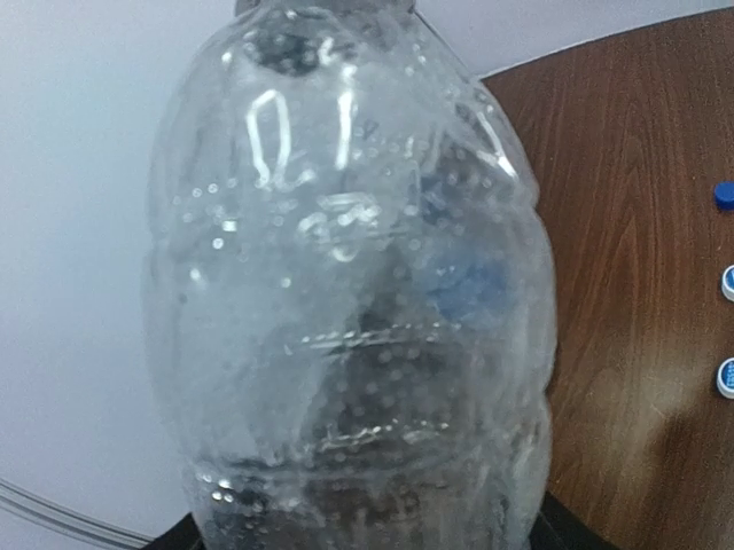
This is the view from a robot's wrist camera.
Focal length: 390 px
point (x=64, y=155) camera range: 16 inches
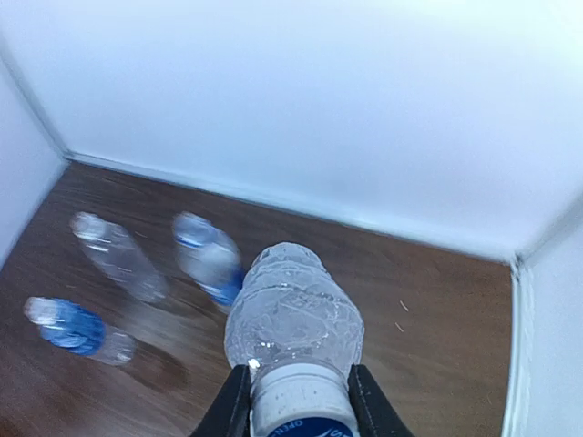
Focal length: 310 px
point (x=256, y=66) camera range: 15 inches
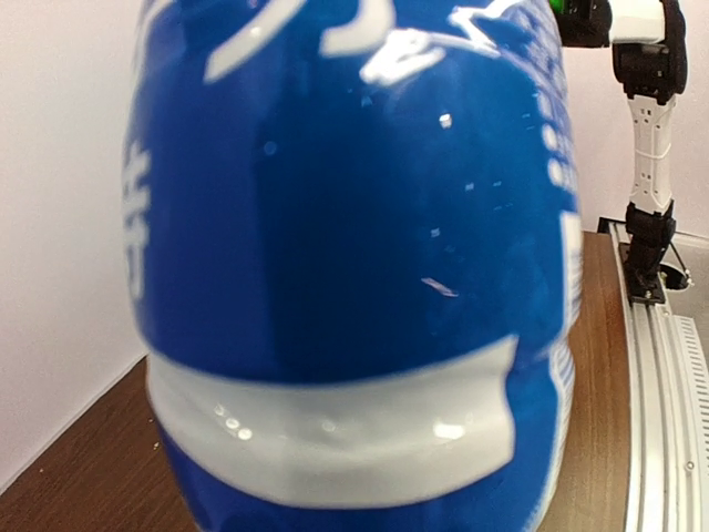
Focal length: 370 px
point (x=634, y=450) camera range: 12 inches
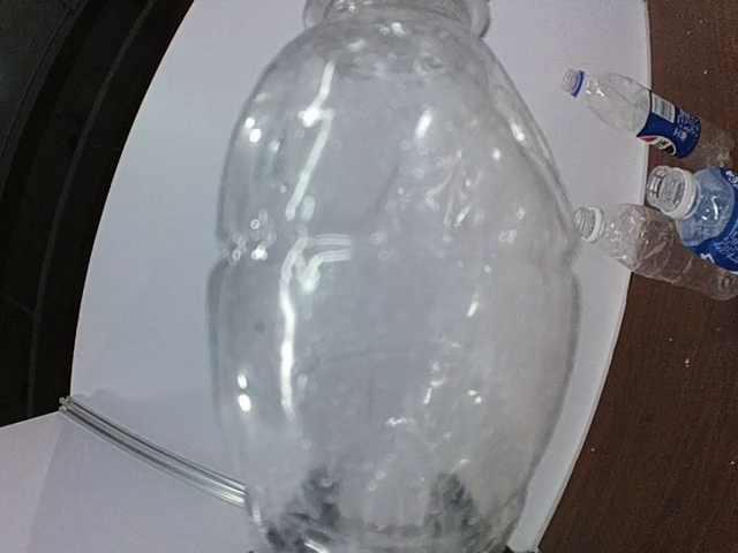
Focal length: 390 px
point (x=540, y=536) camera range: 21 inches
